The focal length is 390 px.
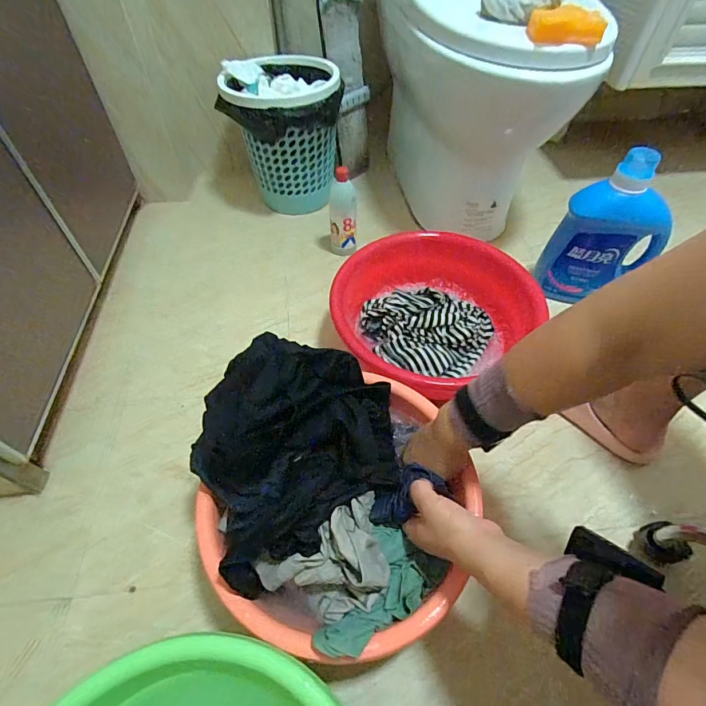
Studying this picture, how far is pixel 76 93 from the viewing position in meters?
0.82

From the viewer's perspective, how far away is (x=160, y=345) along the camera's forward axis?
2.520 feet

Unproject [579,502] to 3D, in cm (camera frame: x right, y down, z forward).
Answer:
(34.5, 22.8, 59.7)

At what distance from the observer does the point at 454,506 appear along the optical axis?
1.310 feet

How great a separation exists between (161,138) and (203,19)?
0.27 metres

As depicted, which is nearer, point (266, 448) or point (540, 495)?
point (266, 448)

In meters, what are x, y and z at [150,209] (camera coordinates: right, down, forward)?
(-0.521, -0.368, 1.007)

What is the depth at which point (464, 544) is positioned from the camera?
37.2 cm

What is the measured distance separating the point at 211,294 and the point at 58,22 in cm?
58.2

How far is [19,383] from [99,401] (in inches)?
4.94

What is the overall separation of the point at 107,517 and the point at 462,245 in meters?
0.75

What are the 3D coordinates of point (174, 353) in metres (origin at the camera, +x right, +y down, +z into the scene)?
(-0.345, 0.001, 0.758)

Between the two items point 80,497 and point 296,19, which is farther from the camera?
point 296,19

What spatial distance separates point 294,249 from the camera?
939 millimetres

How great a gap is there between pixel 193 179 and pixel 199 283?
361 mm

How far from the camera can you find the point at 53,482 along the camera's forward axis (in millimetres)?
603

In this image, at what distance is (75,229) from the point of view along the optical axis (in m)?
0.88

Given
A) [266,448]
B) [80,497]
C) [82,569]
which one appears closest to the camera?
[266,448]

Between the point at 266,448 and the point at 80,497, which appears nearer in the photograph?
the point at 266,448

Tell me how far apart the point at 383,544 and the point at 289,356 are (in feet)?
0.82

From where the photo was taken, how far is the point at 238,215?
1.02 m

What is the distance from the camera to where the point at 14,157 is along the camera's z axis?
0.61 meters

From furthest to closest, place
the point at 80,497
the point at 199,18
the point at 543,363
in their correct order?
the point at 199,18 → the point at 80,497 → the point at 543,363
